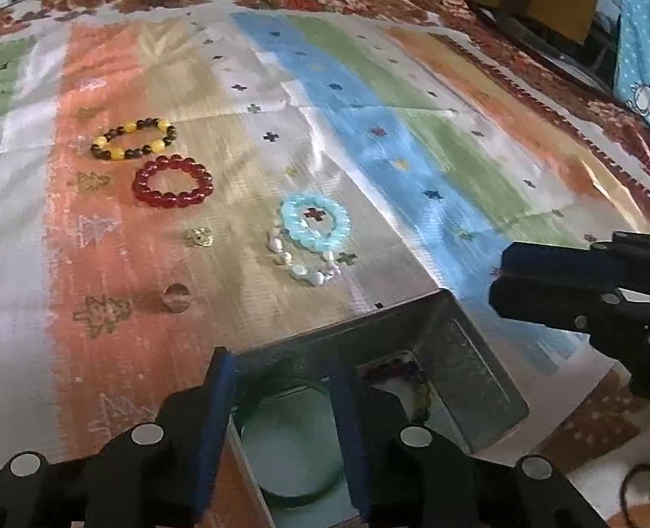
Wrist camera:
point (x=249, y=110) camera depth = 45 centimetres
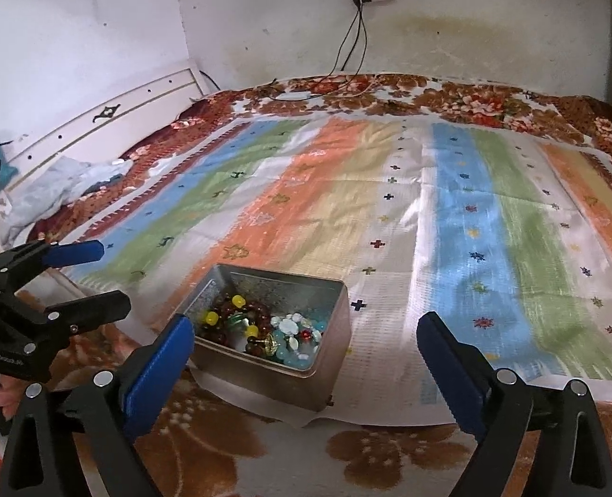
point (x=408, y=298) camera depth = 30 centimetres
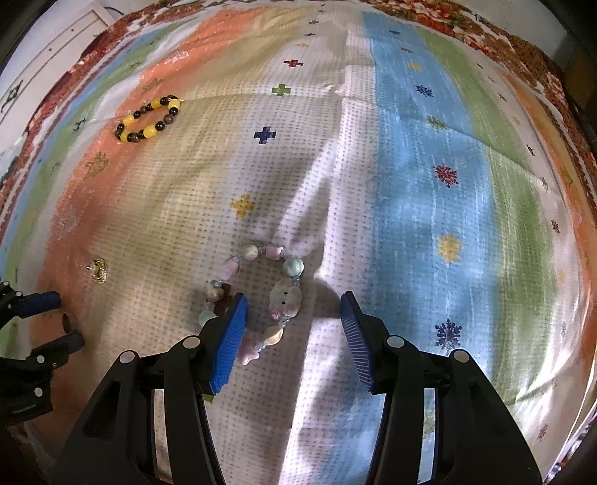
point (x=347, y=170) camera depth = 14 centimetres
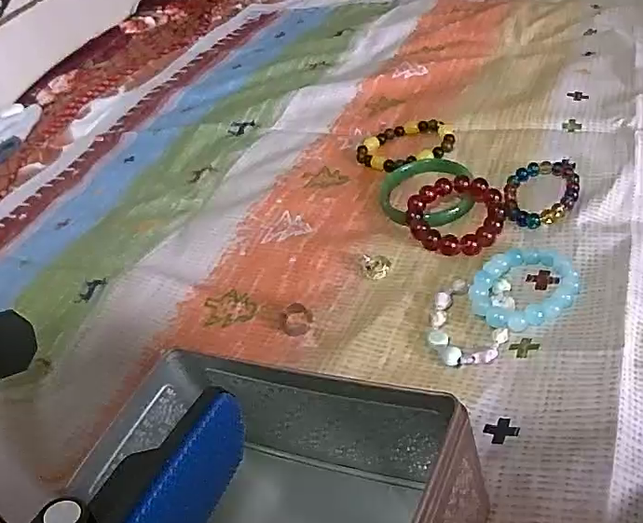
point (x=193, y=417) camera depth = 11 centimetres
